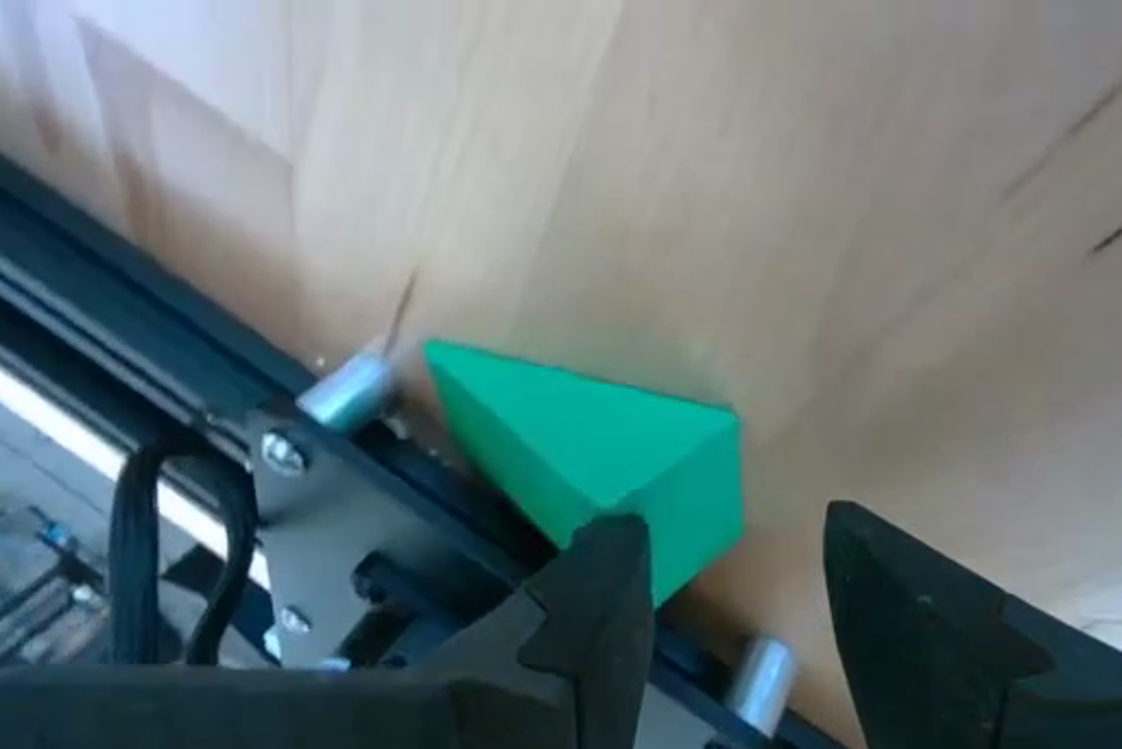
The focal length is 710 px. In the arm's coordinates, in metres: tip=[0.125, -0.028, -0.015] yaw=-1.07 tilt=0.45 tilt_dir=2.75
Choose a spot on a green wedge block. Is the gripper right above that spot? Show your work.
Green wedge block: at (599, 457)
Spot straight below the gripper: (747, 488)
Offset right in the picture ~ -0.021 m
Offset up in the picture ~ 0.009 m
Picture right, in the arm's axes = (cos(yaw), sin(yaw)) = (cos(-1.07), sin(-1.07)) = (0.480, -0.877)
Picture up, in the arm's axes = (-sin(yaw), cos(yaw)) = (0.877, 0.480)
Move = offset right * picture right + offset up * picture up = -0.021 * (0.480, -0.877) + 0.009 * (0.877, 0.480) = (-0.002, 0.023) m
New position = tip + move = (0.125, -0.028) + (-0.002, 0.023) = (0.123, -0.005) m
Distance to move = sqrt((-0.002)**2 + 0.023**2) = 0.023 m
Lined up (within 0.02 m)? 0.023 >= 0.02, so no
